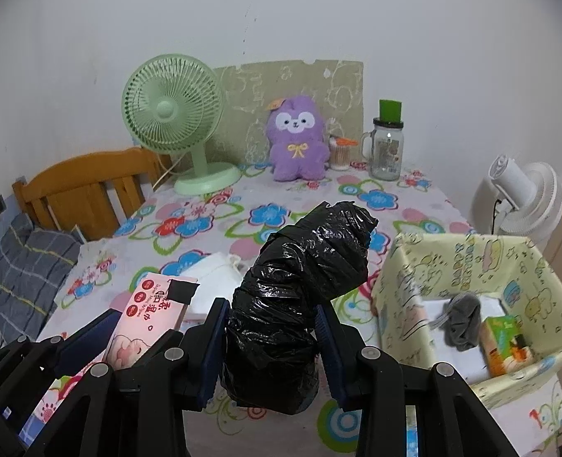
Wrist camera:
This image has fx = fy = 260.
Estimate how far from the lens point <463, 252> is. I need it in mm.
Close to 211 mm.

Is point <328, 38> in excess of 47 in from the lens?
No

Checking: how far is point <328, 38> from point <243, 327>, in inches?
~27 in

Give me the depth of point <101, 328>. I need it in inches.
It's 4 in away.

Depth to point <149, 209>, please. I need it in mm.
I'd say 521 mm.

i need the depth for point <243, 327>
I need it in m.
0.10 m from the camera.

